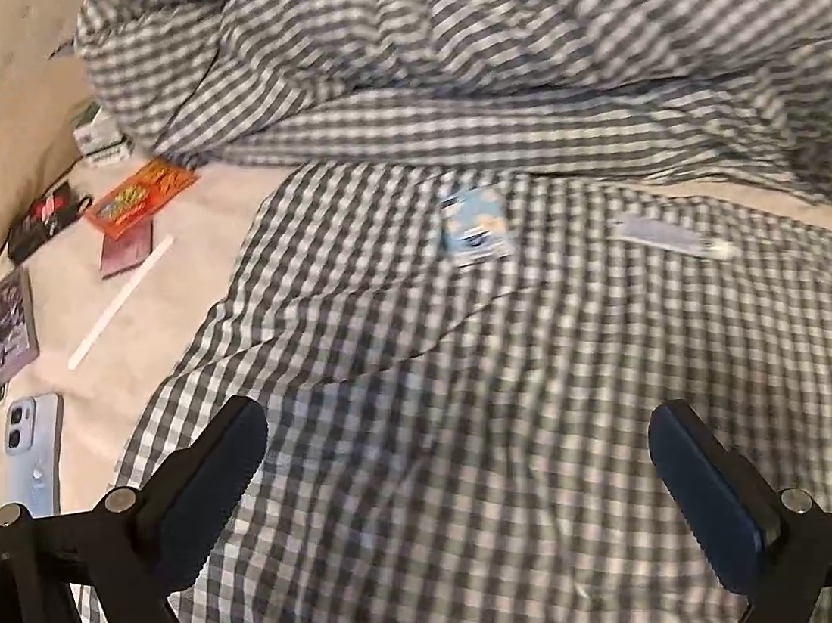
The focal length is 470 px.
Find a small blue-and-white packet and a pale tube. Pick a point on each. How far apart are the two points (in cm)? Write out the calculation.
Small blue-and-white packet: pixel (475, 225), depth ≈ 39.7 cm
Pale tube: pixel (672, 237), depth ≈ 40.1 cm
Difference across the image ≈ 18.4 cm
Depth difference = 40.1 − 39.7 = 0.4 cm
Straight-line distance = √(difference across the image² + depth difference²) = √(18.4² + 0.4²) = 18.4 cm
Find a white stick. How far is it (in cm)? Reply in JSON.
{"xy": [119, 301], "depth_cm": 37.2}
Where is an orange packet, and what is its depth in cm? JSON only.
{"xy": [138, 195], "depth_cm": 47.2}
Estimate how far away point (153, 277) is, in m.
0.394
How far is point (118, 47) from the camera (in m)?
0.340
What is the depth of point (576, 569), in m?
0.234
